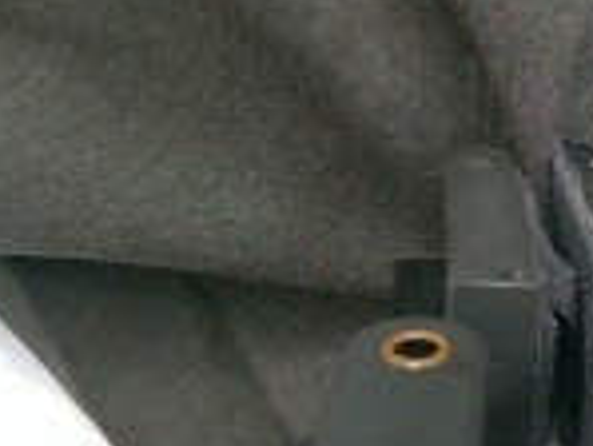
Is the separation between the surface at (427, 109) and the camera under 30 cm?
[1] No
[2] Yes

[2]

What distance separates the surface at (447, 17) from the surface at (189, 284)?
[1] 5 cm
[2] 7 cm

[2]

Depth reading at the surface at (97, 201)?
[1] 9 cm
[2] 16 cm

[2]

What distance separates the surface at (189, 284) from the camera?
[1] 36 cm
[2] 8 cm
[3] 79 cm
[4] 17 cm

[4]

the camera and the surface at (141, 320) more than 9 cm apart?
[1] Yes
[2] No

[1]

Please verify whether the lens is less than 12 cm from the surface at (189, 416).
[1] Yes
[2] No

[2]

